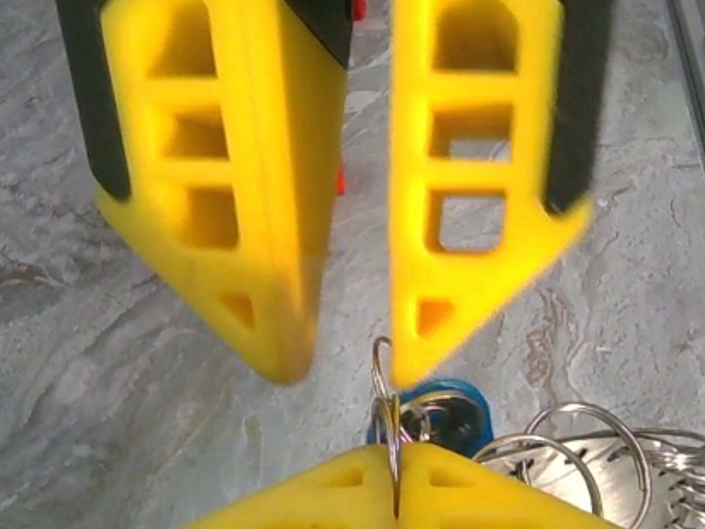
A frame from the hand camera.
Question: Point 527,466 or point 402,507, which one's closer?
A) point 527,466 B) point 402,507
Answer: B

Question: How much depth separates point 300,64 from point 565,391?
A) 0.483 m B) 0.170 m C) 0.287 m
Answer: B

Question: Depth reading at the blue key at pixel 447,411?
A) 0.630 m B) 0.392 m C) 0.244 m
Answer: C

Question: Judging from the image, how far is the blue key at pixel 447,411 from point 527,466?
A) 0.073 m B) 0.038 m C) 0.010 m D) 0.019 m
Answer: B

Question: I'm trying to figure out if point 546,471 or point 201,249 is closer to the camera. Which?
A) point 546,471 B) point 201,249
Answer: B

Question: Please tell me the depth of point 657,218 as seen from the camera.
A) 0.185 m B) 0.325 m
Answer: B

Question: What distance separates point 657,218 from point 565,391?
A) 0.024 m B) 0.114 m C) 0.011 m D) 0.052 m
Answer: B

